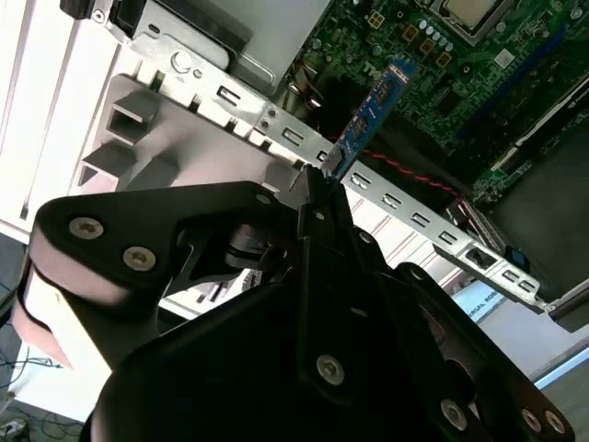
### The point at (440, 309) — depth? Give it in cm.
The camera is 11.1 cm from the point at (440, 309).

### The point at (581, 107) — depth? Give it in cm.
The camera is 31.5 cm from the point at (581, 107).

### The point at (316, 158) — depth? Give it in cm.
The camera is 19.5 cm from the point at (316, 158).

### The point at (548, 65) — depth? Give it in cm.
The camera is 27.9 cm from the point at (548, 65).

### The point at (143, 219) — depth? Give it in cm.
The camera is 8.6 cm from the point at (143, 219).

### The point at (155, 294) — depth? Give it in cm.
The camera is 7.4 cm from the point at (155, 294).

